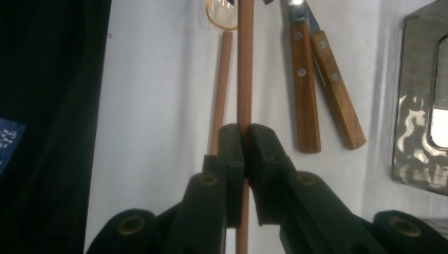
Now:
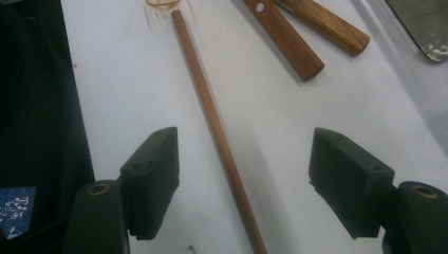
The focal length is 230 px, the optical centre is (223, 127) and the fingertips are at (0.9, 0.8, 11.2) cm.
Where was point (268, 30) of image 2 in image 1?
[297, 95]
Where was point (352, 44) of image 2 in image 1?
[350, 142]
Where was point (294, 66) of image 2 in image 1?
[299, 136]
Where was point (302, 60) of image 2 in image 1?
[307, 137]
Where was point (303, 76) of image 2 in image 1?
[301, 148]
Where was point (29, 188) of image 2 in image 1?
[19, 125]
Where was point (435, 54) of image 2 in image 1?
[398, 176]
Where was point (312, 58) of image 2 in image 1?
[315, 141]
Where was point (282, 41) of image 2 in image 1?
[302, 113]
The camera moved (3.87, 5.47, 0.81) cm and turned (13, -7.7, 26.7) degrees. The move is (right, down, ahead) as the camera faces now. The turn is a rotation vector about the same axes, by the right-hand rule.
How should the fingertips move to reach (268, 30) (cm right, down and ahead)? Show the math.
Match in image 1: (297, 95)
Lens distortion: small
Corrected for the turn = (297, 95) rotated by (-13, 7.7, -26.7) degrees = (318, 107)
Disparity in y = 107 - 30 = 77 px
Pixels from centre = 107 - 127 = -20 px
Depth = (focal length × move down - pixels from centre × move ahead) / disparity = (230 × 5.47 - (-20) × 0.81) / 77 = (1258.1 - (-16.2)) / 77 = 1274.3 / 77 = 16.5 cm
Right of the camera = (x - centre x) × depth / focal length = (268 - 223) × 16.5 / 230 = 3.2 cm
Down from the camera = (y - centre y) × depth / focal length = (30 - 127) × 16.5 / 230 = -7.0 cm
Offset = (right, down, depth) - fingertips = (3.2, -7.0, 16.5) - (0.9, 0.8, 11.2) = (2.3, -7.8, 5.3) cm
Between the fingers? no
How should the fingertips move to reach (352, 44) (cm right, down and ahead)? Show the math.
Match in image 1: (350, 142)
Lens distortion: small
Corrected for the turn = (350, 142) rotated by (-13, 7.7, -26.7) degrees = (399, 124)
Disparity in y = 124 - 44 = 80 px
Pixels from centre = 124 - 127 = -3 px
Depth = (focal length × move down - pixels from centre × move ahead) / disparity = (230 × 5.47 - (-3) × 0.81) / 80 = (1258.1 - (-2.43)) / 80 = 1260.53 / 80 = 15.8 cm
Right of the camera = (x - centre x) × depth / focal length = (352 - 223) × 15.8 / 230 = 8.9 cm
Down from the camera = (y - centre y) × depth / focal length = (44 - 127) × 15.8 / 230 = -5.7 cm
Offset = (right, down, depth) - fingertips = (8.9, -5.7, 15.8) - (0.9, 0.8, 11.2) = (8.0, -6.5, 4.6) cm
Between the fingers? no
